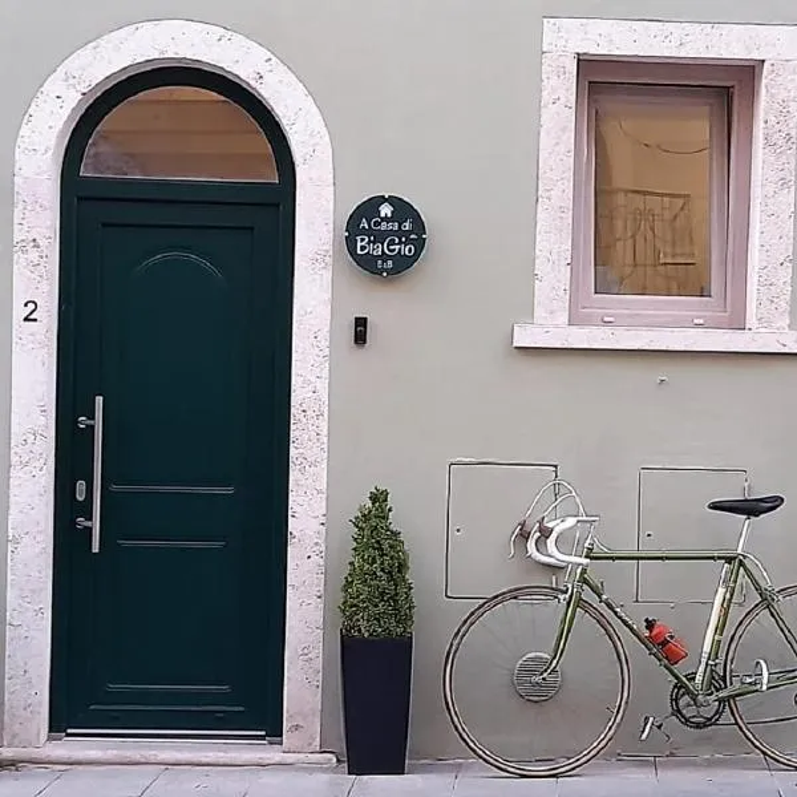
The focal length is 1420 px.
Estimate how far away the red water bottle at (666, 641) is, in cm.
592.2
